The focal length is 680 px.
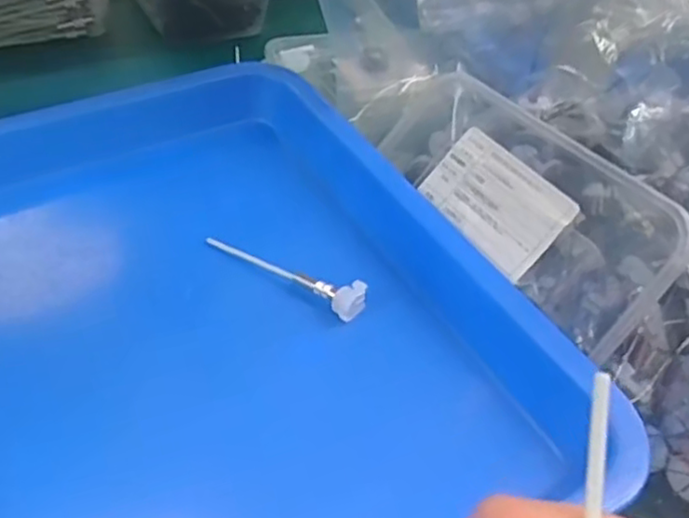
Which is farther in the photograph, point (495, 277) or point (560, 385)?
point (495, 277)

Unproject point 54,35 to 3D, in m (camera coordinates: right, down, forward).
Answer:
(-0.226, -0.174, 0.532)

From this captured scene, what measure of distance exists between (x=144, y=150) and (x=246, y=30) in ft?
0.617

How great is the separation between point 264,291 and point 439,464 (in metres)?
0.118

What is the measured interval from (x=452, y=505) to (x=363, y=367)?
0.243ft

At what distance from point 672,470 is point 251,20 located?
1.496 ft

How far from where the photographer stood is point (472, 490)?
0.302 meters

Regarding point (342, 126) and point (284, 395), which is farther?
point (342, 126)

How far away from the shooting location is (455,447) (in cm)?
31.1

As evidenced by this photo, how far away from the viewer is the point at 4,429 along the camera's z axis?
0.935ft

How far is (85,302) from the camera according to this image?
33.4cm

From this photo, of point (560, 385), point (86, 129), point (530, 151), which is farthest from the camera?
point (86, 129)

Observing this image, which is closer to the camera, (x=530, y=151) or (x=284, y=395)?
(x=284, y=395)

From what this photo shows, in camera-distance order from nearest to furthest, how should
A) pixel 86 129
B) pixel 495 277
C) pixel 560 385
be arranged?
pixel 560 385 < pixel 495 277 < pixel 86 129

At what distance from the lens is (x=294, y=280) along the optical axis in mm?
342

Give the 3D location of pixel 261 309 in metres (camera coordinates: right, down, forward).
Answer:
(-0.041, 0.025, 0.340)

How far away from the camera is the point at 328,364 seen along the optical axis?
0.333 m

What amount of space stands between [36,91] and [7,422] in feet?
1.090

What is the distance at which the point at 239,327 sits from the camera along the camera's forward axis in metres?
0.336

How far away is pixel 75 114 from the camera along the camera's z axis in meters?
0.416

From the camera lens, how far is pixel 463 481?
305 millimetres

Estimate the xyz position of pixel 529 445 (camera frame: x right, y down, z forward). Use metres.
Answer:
(0.080, 0.081, 0.296)

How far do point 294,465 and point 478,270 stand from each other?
12.6 cm
